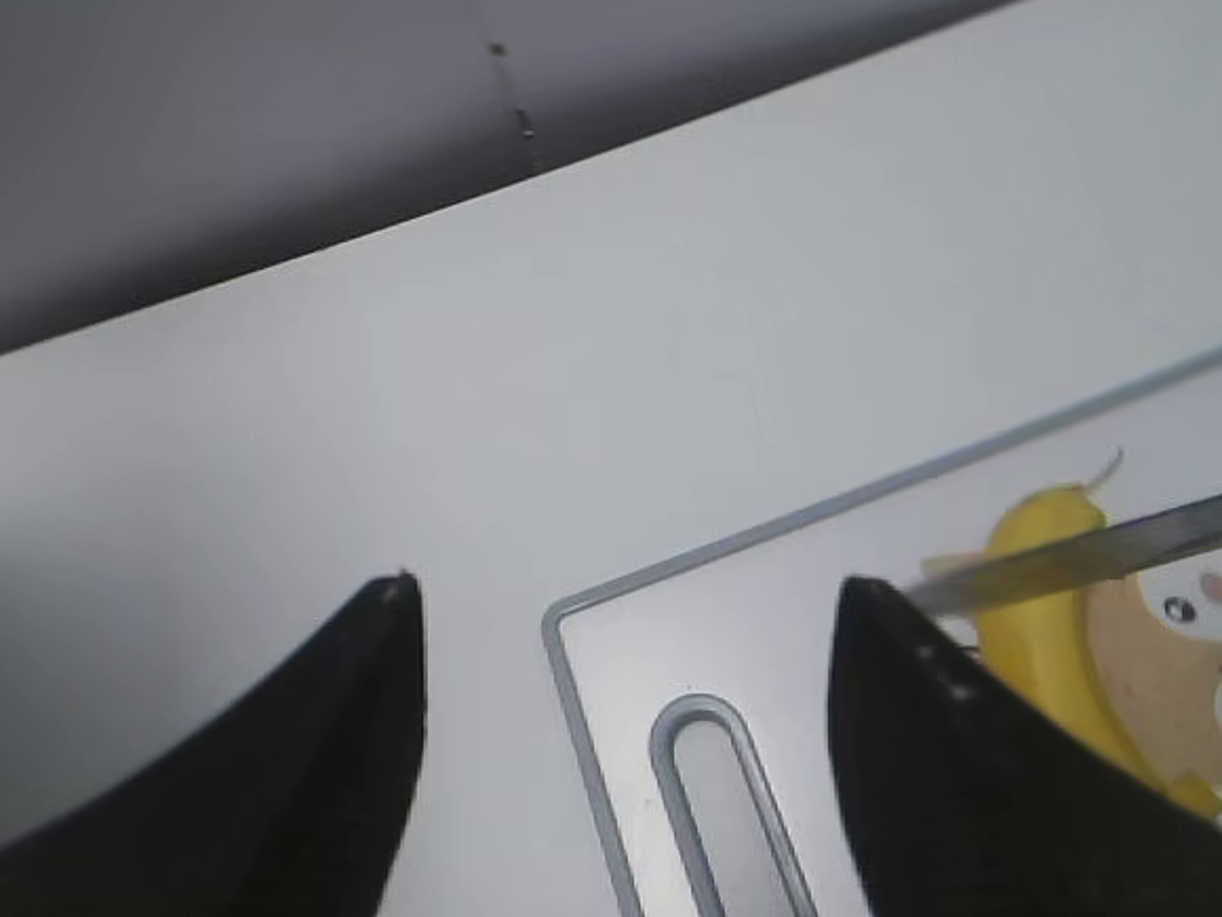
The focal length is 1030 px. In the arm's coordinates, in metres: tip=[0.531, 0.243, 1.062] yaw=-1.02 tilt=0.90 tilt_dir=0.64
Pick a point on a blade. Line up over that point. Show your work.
Blade: at (1109, 553)
Where the gripper would land: (702, 893)
Error right in the picture ≈ 0.163 m
Error up in the picture ≈ 0.120 m
Picture right, in the arm's axes = (cos(yaw), sin(yaw)) = (cos(-1.02), sin(-1.02)) = (0.523, -0.852)
Picture up, in the arm's axes = (-sin(yaw), cos(yaw)) = (0.852, 0.523)
Move = error right * picture right + error up * picture up = 0.163 * (0.523, -0.852) + 0.120 * (0.852, 0.523) = (0.187, -0.076) m
New position = tip + move = (0.531, 0.243) + (0.187, -0.076) = (0.718, 0.167) m
Distance to move = sqrt(0.187^2 + (-0.076)^2) = 0.202 m
Already lined up (within 0.02 m)? 0.202 >= 0.02, so no
